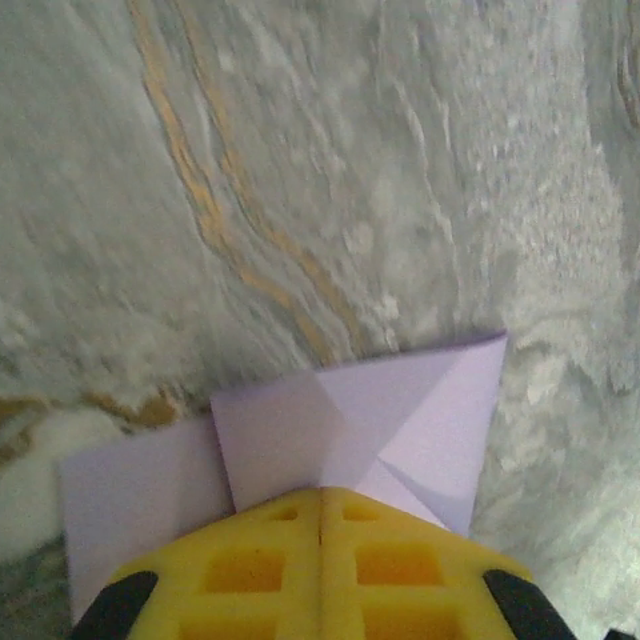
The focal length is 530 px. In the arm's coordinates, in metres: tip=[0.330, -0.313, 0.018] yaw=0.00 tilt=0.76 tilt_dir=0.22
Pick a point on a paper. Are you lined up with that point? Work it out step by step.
Paper: at (390, 430)
Spot straight below the gripper: (309, 512)
Error right in the picture ≈ 0.020 m
Error up in the picture ≈ 0.010 m
Picture right, in the arm's axes = (cos(yaw), sin(yaw)) = (cos(0.00), sin(0.00)) = (1.000, 0.000)
Picture up, in the arm's axes = (-sin(yaw), cos(yaw)) = (0.000, 1.000)
Move = error right × picture right + error up × picture up = 0.020 × (1.000, 0.000) + 0.010 × (0.000, 1.000) = (0.020, 0.010) m
Target = tip + move = (0.330, -0.313) + (0.020, 0.010) = (0.350, -0.303) m
Length of the move = √(0.020² + 0.010²) = 0.022 m
Lined up (within 0.02 m)? 0.022 ≥ 0.02, so no
